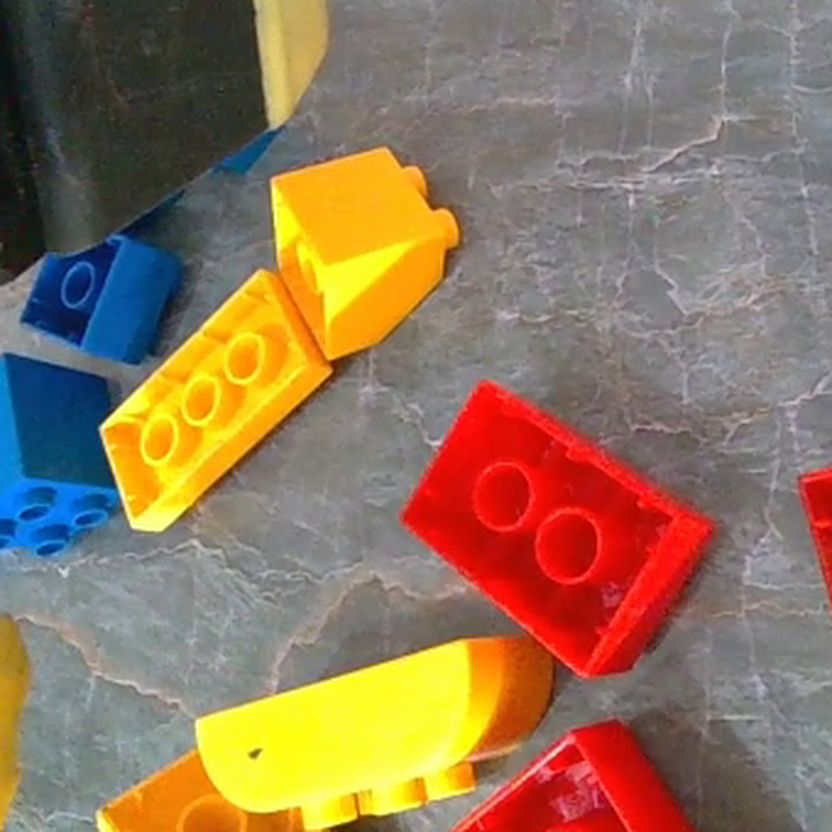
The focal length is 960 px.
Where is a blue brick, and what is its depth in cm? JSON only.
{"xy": [20, 456], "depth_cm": 23.2}
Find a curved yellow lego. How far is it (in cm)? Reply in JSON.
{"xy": [375, 740], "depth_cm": 16.2}
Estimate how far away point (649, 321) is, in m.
0.194
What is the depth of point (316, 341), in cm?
22.6
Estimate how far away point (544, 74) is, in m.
0.224
